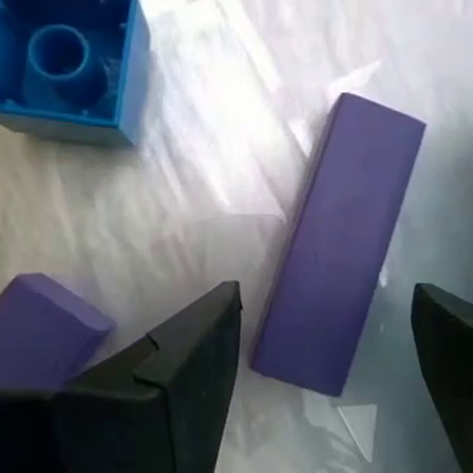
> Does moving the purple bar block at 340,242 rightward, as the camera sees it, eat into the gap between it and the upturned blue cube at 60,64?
no
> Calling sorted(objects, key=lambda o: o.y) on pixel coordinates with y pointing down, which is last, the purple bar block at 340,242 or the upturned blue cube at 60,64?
the purple bar block
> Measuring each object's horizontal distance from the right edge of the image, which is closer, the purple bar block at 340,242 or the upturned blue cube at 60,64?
the purple bar block
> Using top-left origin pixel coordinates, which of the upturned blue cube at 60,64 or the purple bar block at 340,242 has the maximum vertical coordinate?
the purple bar block
